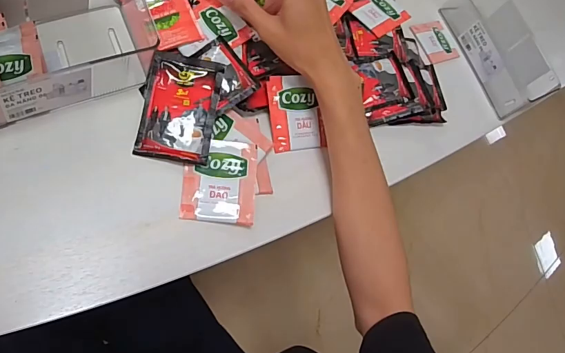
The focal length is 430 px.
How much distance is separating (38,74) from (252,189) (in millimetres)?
212

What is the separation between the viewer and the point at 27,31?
0.940ft

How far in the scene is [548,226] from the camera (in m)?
1.671

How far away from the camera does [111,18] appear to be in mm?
388

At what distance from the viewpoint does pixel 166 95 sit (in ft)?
1.226

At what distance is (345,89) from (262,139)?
0.093m

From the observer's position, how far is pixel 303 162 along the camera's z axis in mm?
425

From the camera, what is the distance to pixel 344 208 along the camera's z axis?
39.9 centimetres

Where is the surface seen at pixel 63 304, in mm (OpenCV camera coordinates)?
(-171, 108, 297)

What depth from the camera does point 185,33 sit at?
15.67 inches

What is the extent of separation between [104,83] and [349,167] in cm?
24.5

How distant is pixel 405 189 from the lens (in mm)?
1302

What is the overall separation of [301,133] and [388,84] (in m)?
0.129

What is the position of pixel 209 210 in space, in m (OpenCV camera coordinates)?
(-0.063, 0.030, 0.368)

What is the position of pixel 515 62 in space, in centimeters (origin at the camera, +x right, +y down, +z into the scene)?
(39.8, -17.8, 62.1)

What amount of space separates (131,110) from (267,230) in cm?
16.8

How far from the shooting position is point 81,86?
326mm
